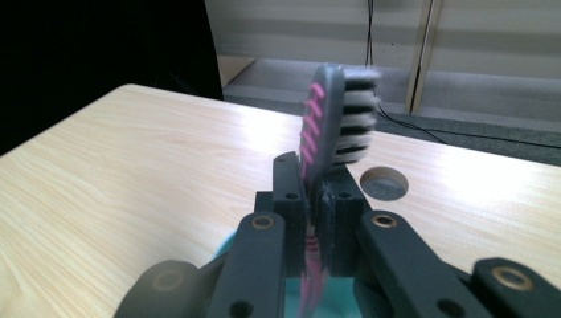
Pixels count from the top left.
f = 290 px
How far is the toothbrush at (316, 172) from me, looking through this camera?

3.5 inches

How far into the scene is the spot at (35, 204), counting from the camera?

14.3 inches

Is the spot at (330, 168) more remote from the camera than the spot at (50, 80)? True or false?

false

